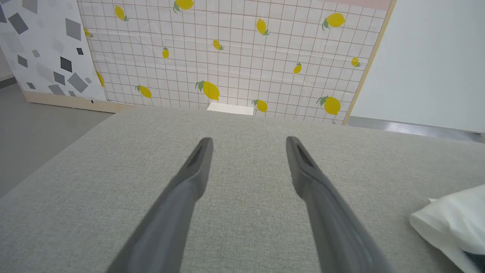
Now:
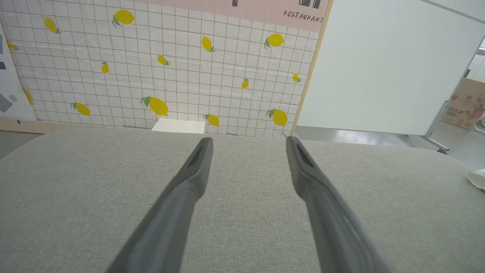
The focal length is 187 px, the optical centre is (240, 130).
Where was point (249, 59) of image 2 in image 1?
[304, 42]
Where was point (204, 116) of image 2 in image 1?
[253, 101]
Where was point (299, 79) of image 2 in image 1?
[359, 64]
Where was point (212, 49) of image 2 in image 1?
[266, 32]
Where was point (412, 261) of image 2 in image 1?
out of view
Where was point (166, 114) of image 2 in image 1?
[217, 99]
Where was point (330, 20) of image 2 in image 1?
out of view
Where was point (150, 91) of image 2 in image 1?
[204, 76]
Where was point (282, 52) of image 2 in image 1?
[341, 33]
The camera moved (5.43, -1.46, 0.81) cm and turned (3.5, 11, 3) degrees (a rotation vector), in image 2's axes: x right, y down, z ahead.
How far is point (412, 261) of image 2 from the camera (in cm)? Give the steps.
In image 1: out of view, so can't triangulate
Estimated depth: about 20.2 cm
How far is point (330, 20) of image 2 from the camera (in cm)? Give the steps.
In image 1: out of view, so can't triangulate
Estimated depth: about 87.2 cm
